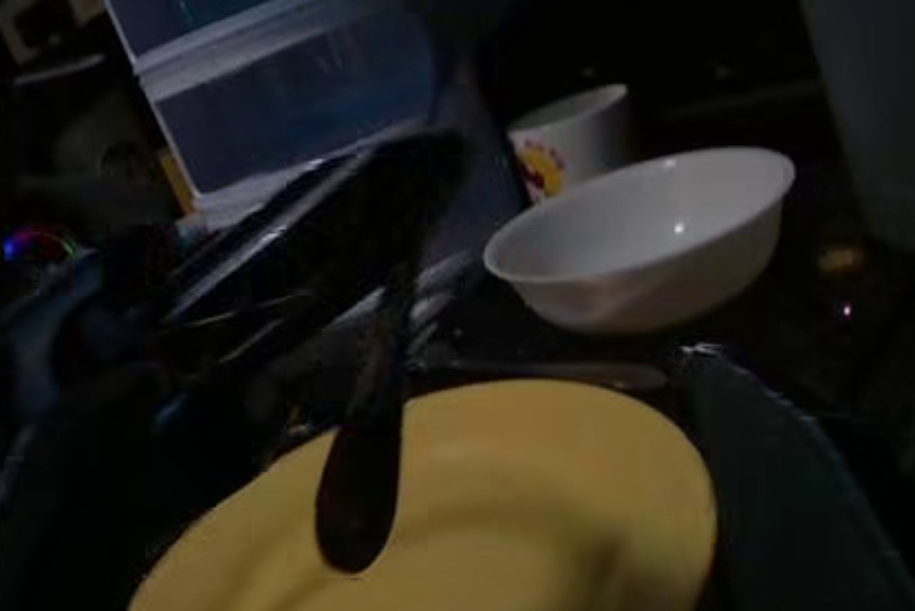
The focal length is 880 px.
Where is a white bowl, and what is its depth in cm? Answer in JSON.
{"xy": [706, 206], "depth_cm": 47.0}
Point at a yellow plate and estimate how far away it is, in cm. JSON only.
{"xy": [536, 581], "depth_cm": 28.6}
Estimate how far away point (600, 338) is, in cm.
43.9
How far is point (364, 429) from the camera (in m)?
0.184
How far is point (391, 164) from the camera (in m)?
0.186
